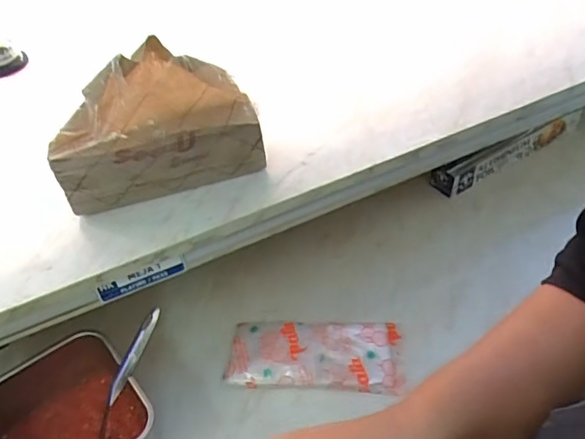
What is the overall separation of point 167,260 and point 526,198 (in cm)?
64.7

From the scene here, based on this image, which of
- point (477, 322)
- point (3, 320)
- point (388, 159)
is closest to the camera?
point (3, 320)

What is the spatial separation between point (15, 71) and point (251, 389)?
1.879ft

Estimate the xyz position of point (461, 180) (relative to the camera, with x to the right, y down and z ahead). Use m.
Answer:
(0.277, -0.063, 0.866)

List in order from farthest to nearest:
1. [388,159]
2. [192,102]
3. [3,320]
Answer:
[388,159] > [192,102] > [3,320]

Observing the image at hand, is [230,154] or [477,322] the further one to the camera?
[477,322]

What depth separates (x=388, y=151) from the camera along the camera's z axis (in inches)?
24.69

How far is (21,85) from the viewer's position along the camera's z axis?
79.5 centimetres

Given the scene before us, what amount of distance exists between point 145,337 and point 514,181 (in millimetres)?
667

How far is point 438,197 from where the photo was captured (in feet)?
2.83

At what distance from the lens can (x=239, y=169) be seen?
0.60 meters

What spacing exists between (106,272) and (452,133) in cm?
43.6

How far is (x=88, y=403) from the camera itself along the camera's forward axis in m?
0.61

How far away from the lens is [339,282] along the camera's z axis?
0.76 metres

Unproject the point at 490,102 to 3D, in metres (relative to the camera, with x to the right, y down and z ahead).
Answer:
(0.256, -0.151, 0.686)

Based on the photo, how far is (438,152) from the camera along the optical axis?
681mm

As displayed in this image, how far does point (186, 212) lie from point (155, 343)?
19.6cm

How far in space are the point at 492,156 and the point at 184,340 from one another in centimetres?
56.5

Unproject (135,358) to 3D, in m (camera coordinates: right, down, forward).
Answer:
(-0.165, 0.146, 0.558)

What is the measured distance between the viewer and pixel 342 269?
2.527 feet

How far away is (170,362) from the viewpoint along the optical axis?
0.66 meters

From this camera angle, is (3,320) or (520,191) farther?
(520,191)
